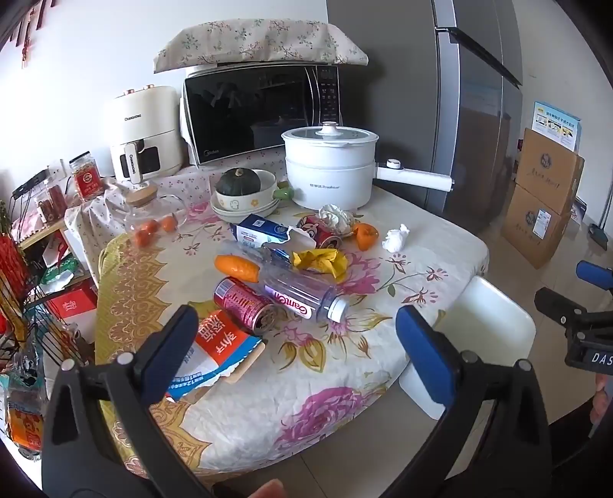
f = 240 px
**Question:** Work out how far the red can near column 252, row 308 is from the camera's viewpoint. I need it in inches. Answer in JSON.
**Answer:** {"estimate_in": 11.0}

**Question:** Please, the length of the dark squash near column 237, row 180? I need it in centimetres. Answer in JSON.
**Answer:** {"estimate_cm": 10.0}

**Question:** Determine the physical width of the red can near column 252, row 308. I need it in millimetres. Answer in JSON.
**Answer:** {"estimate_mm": 44}

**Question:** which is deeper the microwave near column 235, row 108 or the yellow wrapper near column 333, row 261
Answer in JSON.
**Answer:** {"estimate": "microwave"}

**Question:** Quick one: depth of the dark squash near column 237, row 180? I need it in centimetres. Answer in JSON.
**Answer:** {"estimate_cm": 50.1}

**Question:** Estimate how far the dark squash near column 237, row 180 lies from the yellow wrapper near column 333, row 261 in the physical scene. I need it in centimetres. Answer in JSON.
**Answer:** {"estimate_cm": 29.2}

